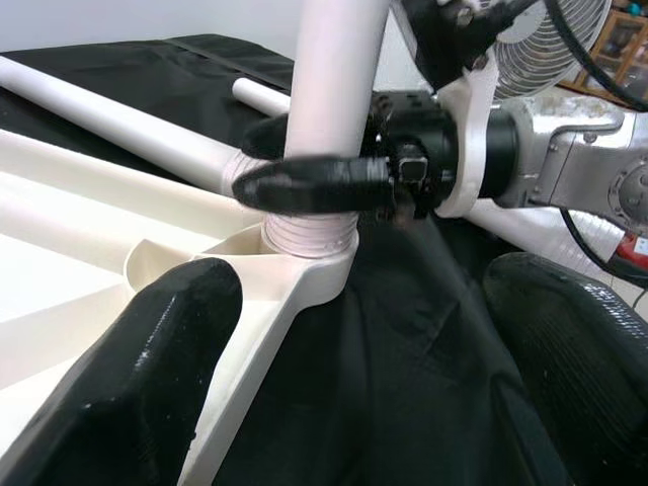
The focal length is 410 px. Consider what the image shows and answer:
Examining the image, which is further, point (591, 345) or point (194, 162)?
point (194, 162)

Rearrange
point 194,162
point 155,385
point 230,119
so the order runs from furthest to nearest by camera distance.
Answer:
1. point 230,119
2. point 194,162
3. point 155,385

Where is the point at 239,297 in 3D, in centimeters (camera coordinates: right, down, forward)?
(-2.2, 1.3, 10.0)

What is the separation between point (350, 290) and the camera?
0.842ft

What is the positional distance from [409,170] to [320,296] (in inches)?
3.47

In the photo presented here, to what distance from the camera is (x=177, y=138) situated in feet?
0.939

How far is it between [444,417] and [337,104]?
15.4 centimetres

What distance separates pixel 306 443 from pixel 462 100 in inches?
6.37

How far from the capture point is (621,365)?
61 mm

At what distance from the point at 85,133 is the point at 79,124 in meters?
0.017

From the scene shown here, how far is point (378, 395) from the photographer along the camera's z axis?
0.662 ft

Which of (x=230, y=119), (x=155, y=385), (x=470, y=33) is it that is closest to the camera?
(x=155, y=385)

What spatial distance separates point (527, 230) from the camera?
11.66 inches

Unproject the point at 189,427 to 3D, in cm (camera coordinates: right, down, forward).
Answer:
(-2.4, 3.2, 7.1)

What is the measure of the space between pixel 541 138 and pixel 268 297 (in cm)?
14.9

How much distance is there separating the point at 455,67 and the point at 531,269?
117 mm

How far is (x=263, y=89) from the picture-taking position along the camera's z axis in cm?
43.3

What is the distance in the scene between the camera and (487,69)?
6.61 inches

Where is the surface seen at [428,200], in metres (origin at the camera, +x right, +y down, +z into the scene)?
(0.048, -0.019, 0.201)

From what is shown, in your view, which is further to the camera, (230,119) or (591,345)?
(230,119)

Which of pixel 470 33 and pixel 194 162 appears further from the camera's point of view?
pixel 194 162

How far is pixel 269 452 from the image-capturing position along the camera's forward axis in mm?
172

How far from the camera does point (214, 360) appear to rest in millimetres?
82
